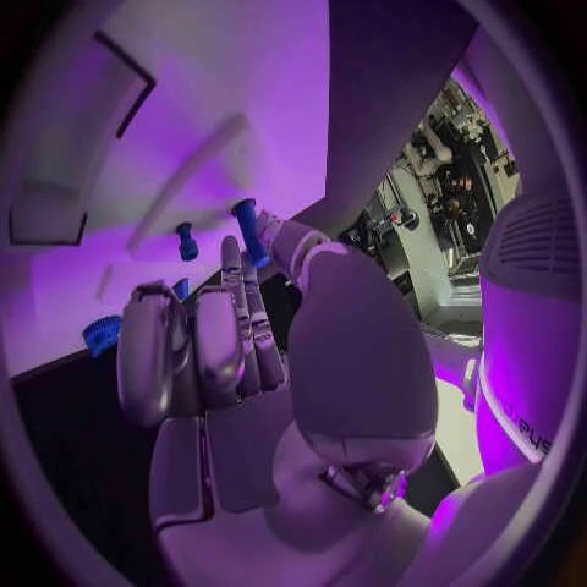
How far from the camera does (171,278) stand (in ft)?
0.516

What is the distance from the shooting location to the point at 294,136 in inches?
3.70

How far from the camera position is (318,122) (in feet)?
0.300

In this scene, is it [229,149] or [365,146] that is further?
[365,146]

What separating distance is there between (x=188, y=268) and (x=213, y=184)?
11.1 cm

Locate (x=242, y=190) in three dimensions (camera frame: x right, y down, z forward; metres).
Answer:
(-0.035, -0.061, 0.111)

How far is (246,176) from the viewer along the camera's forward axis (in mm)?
102

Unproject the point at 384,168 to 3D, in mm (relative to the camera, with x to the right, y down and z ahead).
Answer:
(157, -165, 218)

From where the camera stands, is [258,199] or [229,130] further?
[258,199]

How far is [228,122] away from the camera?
0.062 m

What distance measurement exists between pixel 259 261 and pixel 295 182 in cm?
7.6

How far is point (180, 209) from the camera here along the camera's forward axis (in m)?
0.088

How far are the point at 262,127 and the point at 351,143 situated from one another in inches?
3.99

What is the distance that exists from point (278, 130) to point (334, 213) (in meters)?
0.264

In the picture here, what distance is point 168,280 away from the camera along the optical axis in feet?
0.508

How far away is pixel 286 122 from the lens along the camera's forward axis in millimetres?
81

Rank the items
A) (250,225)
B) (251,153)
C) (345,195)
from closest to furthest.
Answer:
(251,153), (250,225), (345,195)

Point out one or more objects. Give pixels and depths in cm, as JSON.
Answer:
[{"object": "blue peg", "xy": [248, 226], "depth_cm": 11.9}]
